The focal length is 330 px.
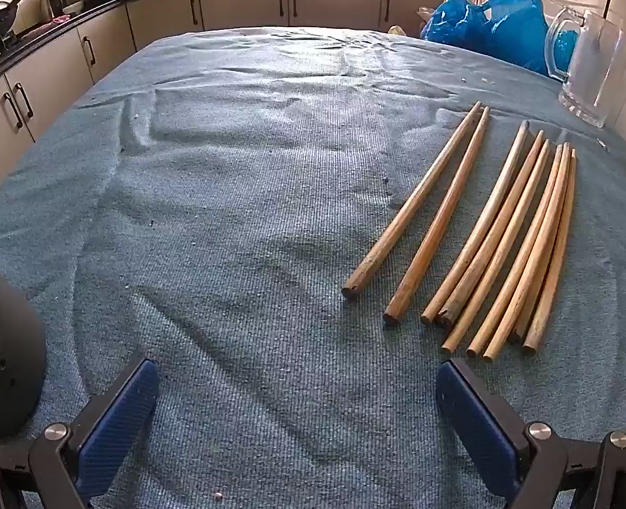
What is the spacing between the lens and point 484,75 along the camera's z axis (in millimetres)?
317

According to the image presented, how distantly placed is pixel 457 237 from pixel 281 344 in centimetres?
10.2

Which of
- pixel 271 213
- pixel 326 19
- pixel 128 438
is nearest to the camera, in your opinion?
pixel 128 438

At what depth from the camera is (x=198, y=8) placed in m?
1.022

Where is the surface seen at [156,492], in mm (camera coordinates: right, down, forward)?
(-52, 80, 80)

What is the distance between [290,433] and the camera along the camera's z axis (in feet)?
0.321

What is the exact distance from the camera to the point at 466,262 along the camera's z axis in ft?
0.457

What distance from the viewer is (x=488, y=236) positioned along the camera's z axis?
0.150 m

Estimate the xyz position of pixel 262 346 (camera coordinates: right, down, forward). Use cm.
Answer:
(-1.9, 3.4, 11.7)

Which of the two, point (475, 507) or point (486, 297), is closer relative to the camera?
point (475, 507)

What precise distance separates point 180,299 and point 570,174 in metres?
0.281

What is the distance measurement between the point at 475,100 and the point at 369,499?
0.320m

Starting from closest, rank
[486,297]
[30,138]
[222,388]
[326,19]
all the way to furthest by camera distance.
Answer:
[222,388]
[486,297]
[30,138]
[326,19]

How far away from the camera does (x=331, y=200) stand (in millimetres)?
165

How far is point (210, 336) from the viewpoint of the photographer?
0.118 metres

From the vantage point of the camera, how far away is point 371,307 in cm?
12.9

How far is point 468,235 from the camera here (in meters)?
0.156

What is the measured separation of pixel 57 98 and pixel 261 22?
84.3 cm

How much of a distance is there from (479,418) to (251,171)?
0.160 metres

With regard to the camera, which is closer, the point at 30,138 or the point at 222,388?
the point at 222,388

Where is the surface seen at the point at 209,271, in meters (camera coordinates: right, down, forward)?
(-0.044, 0.007, 0.136)

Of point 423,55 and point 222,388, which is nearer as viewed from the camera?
point 222,388

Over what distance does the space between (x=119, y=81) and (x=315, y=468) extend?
39.2cm
